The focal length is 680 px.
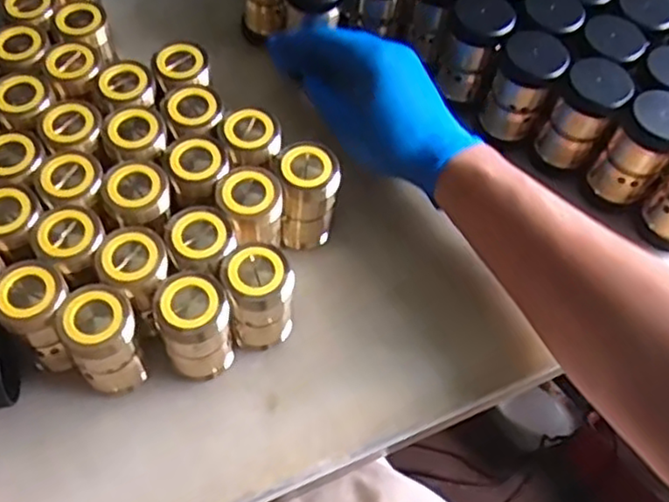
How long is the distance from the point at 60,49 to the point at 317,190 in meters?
0.201

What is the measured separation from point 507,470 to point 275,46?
2.899ft

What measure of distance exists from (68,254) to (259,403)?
0.146 m

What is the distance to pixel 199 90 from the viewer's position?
0.443 meters

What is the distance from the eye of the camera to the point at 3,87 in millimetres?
428

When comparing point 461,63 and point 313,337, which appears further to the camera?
point 461,63

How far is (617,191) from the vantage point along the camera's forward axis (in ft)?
1.613

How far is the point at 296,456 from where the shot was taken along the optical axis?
404mm

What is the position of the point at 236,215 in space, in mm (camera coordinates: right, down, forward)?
(-59, -21, 403)

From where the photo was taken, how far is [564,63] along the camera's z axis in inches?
18.51

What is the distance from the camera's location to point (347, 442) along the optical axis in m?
0.413

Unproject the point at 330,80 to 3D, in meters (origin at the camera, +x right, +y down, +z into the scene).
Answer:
(-0.003, -0.122, 0.485)

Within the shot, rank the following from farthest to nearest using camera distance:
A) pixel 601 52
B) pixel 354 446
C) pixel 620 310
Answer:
pixel 601 52, pixel 354 446, pixel 620 310

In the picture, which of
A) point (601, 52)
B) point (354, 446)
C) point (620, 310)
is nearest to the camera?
point (620, 310)

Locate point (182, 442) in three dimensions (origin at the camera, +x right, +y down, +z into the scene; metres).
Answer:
(-0.092, 0.116, 0.406)

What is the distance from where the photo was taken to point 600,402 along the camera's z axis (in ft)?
1.302

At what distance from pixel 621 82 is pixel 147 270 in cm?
33.6

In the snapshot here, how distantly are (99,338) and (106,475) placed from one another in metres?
0.093

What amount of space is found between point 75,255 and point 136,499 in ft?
0.478

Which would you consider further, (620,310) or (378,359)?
(378,359)

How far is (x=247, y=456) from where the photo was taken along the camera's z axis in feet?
1.316

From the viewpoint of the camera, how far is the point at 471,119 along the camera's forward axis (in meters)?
0.538

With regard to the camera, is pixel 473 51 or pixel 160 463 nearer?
pixel 160 463
